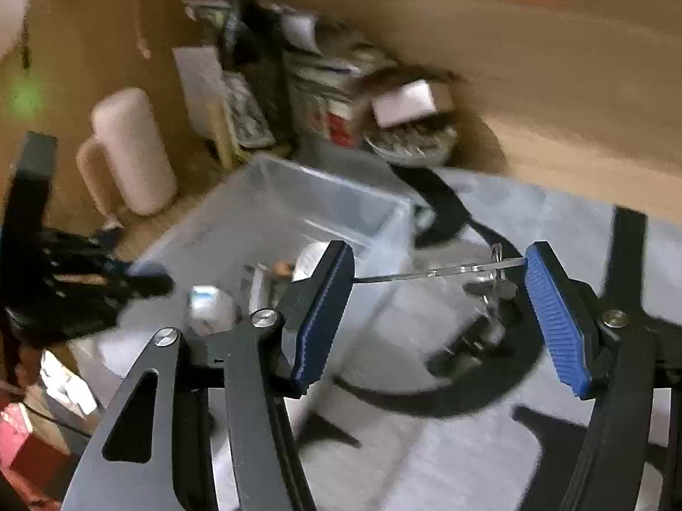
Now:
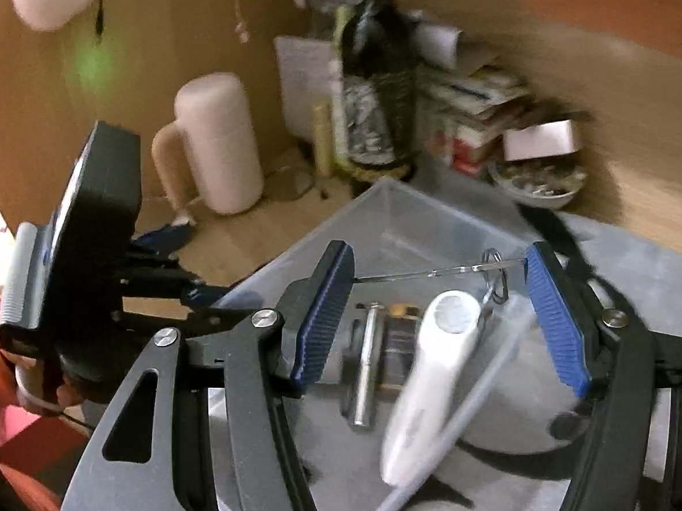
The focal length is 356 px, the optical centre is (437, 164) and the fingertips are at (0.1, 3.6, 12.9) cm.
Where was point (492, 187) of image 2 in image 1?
[369, 153]
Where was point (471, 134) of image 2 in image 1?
[342, 108]
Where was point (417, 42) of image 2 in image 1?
[282, 32]
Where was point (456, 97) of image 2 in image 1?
[323, 76]
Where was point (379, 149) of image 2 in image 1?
[260, 133]
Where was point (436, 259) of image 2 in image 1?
[316, 222]
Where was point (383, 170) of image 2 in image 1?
[263, 150]
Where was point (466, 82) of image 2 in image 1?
[331, 61]
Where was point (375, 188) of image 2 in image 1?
[253, 164]
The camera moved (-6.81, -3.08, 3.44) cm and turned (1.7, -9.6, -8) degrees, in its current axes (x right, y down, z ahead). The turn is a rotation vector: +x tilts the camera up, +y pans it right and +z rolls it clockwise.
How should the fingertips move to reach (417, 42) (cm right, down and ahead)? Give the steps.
In image 1: (282, 32)
Lens distortion: too large to triangulate
Depth ≈ 33.4 cm
Right of the camera ≈ -2.0 cm
Down from the camera ≈ -12.0 cm
Offset = (right, down, depth) - fingertips = (-2.0, -12.0, 33.4) - (0.1, 3.6, 12.9) = (-2.1, -15.6, 20.5) cm
If I closed now, would that point be between the fingertips? no
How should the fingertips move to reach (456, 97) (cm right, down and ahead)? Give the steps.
In image 1: (323, 76)
Lens distortion: too large to triangulate
Depth ≈ 34.8 cm
Right of the camera = (x - centre x) · depth / focal length = (456 - 437) · 34.8 / 356 = 1.9 cm
Down from the camera = (y - centre y) · depth / focal length = (97 - 164) · 34.8 / 356 = -6.5 cm
Offset = (right, down, depth) - fingertips = (1.9, -6.5, 34.8) - (0.1, 3.6, 12.9) = (1.8, -10.1, 21.9) cm
If I closed now, would that point be between the fingertips? no
